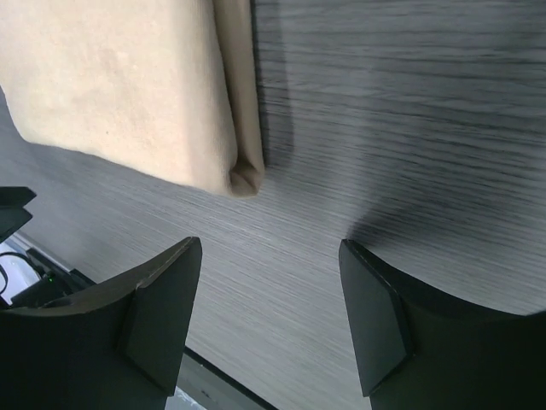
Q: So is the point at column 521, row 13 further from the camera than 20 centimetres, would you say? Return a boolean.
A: false
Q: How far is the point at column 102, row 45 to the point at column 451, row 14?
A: 14.4 centimetres
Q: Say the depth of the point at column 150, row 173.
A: 17.6 centimetres
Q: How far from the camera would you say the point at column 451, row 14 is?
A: 9.0 centimetres
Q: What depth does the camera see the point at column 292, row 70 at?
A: 12.5 centimetres
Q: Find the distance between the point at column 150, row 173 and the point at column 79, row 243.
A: 27.0 centimetres
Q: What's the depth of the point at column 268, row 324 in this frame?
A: 23.1 centimetres
